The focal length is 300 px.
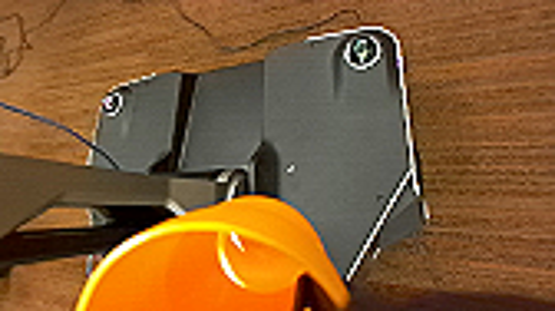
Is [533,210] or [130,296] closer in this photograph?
[130,296]

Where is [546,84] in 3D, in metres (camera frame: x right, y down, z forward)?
(0.501, -0.132, 0.552)

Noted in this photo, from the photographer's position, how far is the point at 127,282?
13.4 cm

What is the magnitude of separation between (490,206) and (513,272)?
12.0 cm

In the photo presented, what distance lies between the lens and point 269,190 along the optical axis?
462 millimetres

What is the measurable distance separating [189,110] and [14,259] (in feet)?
1.43

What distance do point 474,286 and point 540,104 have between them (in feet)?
1.24

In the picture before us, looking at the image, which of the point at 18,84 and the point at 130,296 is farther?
the point at 18,84

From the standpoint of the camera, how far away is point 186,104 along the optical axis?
2.047ft

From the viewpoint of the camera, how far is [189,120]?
2.039 feet

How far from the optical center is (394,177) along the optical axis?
40.9cm

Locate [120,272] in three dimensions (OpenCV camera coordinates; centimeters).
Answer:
(-6.7, 5.1, 12.8)

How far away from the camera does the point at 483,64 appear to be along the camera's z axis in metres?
0.57

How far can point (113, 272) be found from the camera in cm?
12.5

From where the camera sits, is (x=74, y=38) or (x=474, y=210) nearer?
(x=474, y=210)

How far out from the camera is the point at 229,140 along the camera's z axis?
22.21 inches

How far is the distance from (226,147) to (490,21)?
57.6 cm

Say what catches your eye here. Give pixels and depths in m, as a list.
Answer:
- floor (487, 124): 0.562 m
